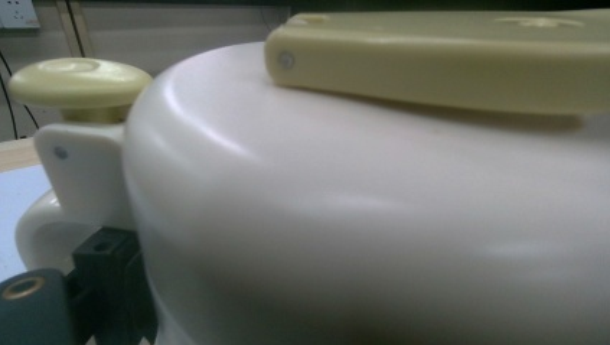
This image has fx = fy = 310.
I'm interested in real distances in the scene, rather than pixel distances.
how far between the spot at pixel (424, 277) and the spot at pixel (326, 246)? Around 1.4 centimetres.
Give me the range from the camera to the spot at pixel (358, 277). I'd estimate 4.5 centimetres.
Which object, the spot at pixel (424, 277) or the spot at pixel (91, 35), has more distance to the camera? The spot at pixel (91, 35) is the farther one.
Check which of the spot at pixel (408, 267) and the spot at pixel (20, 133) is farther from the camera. the spot at pixel (20, 133)
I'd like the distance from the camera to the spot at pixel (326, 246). 4.6 centimetres or so.
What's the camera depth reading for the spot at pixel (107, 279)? Somewhere near 6.7 centimetres.
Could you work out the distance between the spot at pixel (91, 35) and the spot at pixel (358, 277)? I'd say 136.3 centimetres.
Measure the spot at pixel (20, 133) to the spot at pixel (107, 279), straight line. They're about 135.2 centimetres apart.
